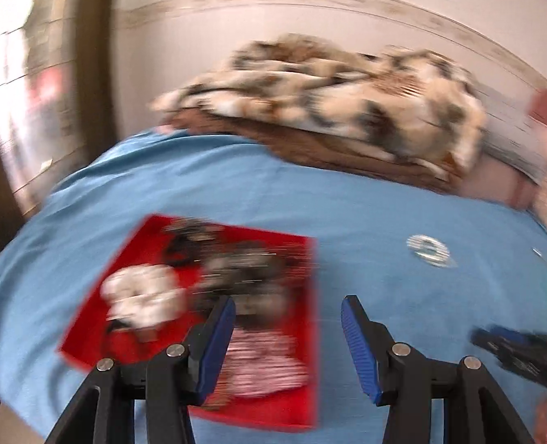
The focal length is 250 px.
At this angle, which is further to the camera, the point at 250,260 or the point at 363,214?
the point at 363,214

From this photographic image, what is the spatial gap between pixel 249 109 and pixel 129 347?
0.55m

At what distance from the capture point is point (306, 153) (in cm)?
61.1

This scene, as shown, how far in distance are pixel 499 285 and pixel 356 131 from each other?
44.9 centimetres

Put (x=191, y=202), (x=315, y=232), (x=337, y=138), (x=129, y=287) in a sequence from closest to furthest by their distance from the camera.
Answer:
1. (x=129, y=287)
2. (x=315, y=232)
3. (x=191, y=202)
4. (x=337, y=138)

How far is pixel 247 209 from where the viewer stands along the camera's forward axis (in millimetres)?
426

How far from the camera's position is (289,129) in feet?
1.99

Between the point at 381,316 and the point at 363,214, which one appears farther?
the point at 363,214

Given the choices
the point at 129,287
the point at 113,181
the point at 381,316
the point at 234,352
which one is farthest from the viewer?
the point at 113,181

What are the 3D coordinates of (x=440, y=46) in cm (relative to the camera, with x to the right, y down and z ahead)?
(58.7, -65.8, 58.7)

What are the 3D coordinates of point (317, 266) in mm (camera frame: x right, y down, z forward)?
(59, 61, 332)

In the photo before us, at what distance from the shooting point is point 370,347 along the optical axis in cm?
7.2

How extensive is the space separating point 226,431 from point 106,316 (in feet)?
0.58

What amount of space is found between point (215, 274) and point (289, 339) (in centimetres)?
9.3

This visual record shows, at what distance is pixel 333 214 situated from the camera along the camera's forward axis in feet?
1.44

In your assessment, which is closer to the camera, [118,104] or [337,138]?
[337,138]

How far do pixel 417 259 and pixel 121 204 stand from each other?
53.1 cm

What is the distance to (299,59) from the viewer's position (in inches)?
27.41

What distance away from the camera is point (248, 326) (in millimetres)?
211

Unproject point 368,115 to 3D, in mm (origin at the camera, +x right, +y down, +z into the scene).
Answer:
(214, -249, 511)

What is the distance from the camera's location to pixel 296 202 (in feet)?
1.51

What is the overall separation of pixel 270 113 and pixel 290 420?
23.11 inches

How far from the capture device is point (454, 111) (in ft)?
1.55
